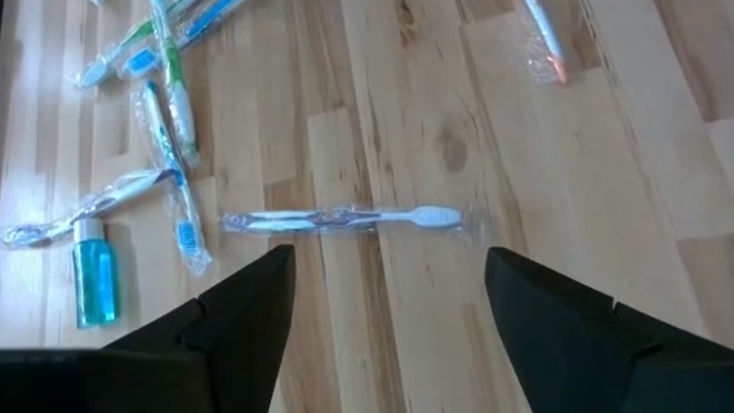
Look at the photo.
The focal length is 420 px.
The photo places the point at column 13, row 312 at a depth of 37.5 centimeters.
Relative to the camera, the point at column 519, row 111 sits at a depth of 30.1 centimeters.
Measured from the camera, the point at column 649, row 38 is 28.9 centimeters away.
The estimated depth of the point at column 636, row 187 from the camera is 27.1 centimeters.
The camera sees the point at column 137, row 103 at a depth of 39.3 centimeters.
